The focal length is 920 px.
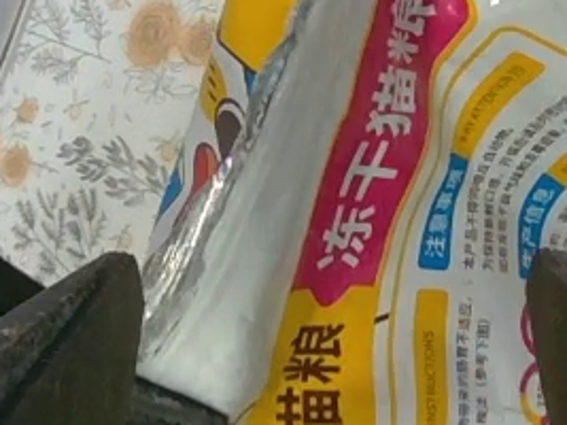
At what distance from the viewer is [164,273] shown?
191mm

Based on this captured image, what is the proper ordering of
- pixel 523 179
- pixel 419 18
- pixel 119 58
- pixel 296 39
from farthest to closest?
pixel 119 58
pixel 523 179
pixel 419 18
pixel 296 39

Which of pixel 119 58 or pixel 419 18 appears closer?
pixel 419 18

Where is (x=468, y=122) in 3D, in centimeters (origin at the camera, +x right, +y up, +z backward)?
(4.6, 2.2, -22.5)

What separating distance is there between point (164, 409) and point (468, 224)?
0.295ft

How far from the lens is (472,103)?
0.725 feet

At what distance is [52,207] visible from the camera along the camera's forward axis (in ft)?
1.994

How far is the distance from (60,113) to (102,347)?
50.7cm

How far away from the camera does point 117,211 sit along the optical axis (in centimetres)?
57.3

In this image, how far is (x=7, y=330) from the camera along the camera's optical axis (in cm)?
11.1

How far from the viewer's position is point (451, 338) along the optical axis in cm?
23.3

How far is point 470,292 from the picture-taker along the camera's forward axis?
0.236 m

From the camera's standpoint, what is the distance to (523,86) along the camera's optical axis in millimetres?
217

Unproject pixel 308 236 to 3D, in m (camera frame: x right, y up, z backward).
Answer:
(0.006, -0.005, -0.208)

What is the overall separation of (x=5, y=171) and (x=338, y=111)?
0.488 metres

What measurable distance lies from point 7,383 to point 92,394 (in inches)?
1.04

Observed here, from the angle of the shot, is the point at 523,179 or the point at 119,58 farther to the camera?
the point at 119,58

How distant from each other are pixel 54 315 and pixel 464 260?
0.142m

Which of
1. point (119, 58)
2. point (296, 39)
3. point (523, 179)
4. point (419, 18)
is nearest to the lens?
point (296, 39)

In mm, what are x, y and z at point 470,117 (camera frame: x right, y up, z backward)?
(46, 23, -224)

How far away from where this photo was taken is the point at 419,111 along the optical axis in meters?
0.212

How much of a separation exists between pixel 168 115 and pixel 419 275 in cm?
35.0
